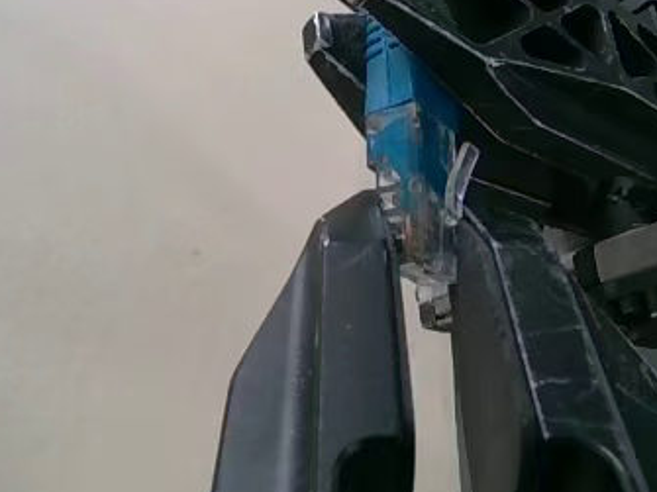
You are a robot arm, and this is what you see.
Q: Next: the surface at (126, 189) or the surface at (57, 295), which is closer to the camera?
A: The surface at (57, 295).
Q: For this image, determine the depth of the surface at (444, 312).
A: 0.098 m.
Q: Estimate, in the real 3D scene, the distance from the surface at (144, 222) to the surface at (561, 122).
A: 0.181 m.
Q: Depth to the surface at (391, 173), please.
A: 0.090 m.
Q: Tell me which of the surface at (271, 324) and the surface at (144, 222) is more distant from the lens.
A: The surface at (144, 222).
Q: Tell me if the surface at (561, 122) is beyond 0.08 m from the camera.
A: Yes.
